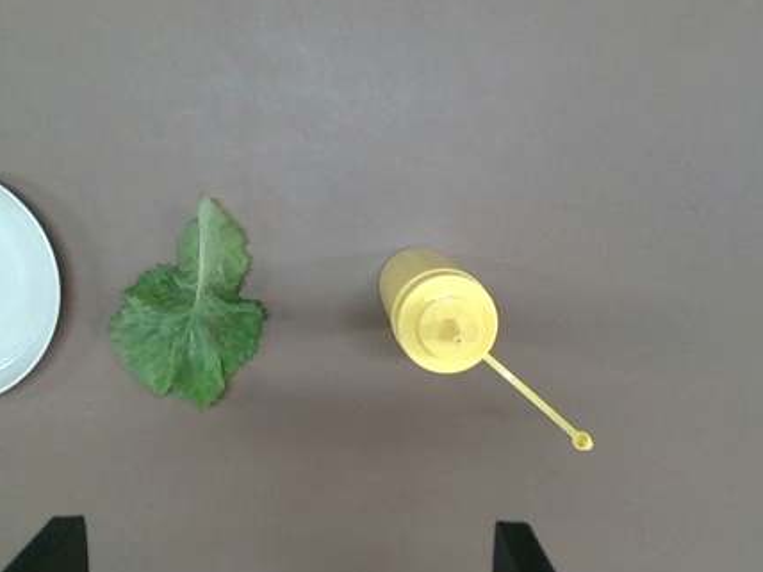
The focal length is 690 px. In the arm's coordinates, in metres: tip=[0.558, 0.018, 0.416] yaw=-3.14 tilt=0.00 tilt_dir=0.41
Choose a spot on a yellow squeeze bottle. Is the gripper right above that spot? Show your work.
Yellow squeeze bottle: pixel (439, 309)
Where the gripper would land: (326, 301)
Error right in the image: about 0.070 m
Error up in the image: about 0.017 m
Image right, in the arm's axes = (cos(yaw), sin(yaw)) = (cos(-3.14), sin(-3.14)) = (-1.000, -0.002)
Image up, in the arm's axes = (-sin(yaw), cos(yaw)) = (0.002, -1.000)
Move = error right * image right + error up * image up = 0.070 * (-1.000, -0.002) + 0.017 * (0.002, -1.000) = (-0.070, -0.017) m
Target = tip + move = (0.558, 0.018) + (-0.070, -0.017) = (0.488, 0.001) m
Distance to move = sqrt((-0.070)^2 + (-0.017)^2) = 0.072 m
Lined up (within 0.02 m)? 0.072 >= 0.02, so no
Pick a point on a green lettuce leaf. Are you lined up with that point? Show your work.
Green lettuce leaf: pixel (195, 312)
Where the gripper would land: (326, 301)
Error right in the image: about -0.106 m
Error up in the image: about -0.006 m
Image right, in the arm's axes = (cos(yaw), sin(yaw)) = (cos(-3.14), sin(-3.14)) = (-1.000, -0.002)
Image up, in the arm's axes = (-sin(yaw), cos(yaw)) = (0.002, -1.000)
Move = error right * image right + error up * image up = -0.106 * (-1.000, -0.002) + (-0.006) * (0.002, -1.000) = (0.106, 0.006) m
Target = tip + move = (0.558, 0.018) + (0.106, 0.006) = (0.664, 0.024) m
Distance to move = sqrt(0.106^2 + 0.006^2) = 0.106 m
Lined up (within 0.02 m)? 0.106 >= 0.02, so no
